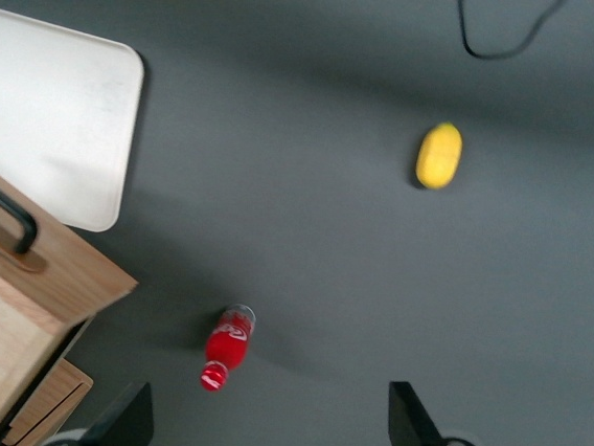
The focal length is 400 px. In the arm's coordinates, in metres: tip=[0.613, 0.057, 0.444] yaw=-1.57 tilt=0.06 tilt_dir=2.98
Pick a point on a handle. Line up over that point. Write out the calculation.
Handle: at (27, 222)
Going straight down, the gripper lands at: (289, 228)
Offset right in the image ≈ -0.216 m
Offset up in the image ≈ 0.045 m
Image right, in the arm's axes = (cos(yaw), sin(yaw)) = (cos(-1.57), sin(-1.57)) = (0.001, -1.000)
Image up, in the arm's axes = (-sin(yaw), cos(yaw)) = (1.000, 0.001)
Move = offset right * image right + offset up * image up = -0.216 * (0.001, -1.000) + 0.045 * (1.000, 0.001) = (0.045, 0.216) m
Goal = tip + move = (0.613, 0.057) + (0.045, 0.216) = (0.658, 0.273) m
Distance to move = sqrt(0.045^2 + 0.216^2) = 0.221 m
Lined up before the move (within 0.02 m)? 0.221 >= 0.02, so no
